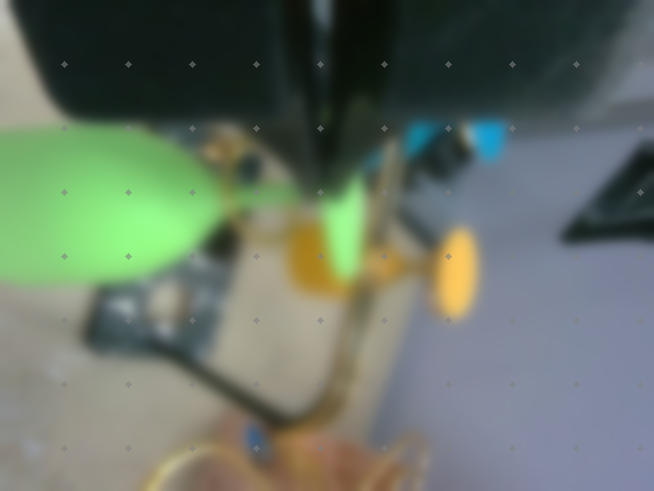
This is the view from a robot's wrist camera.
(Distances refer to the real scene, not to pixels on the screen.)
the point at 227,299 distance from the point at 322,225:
183 millimetres
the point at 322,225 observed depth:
404 millimetres
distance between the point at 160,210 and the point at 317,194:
73 millimetres
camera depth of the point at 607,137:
758 millimetres
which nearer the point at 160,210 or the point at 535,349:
the point at 160,210
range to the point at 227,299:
510 millimetres
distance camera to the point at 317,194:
132 millimetres
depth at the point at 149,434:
454 millimetres
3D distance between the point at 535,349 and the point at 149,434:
601 millimetres
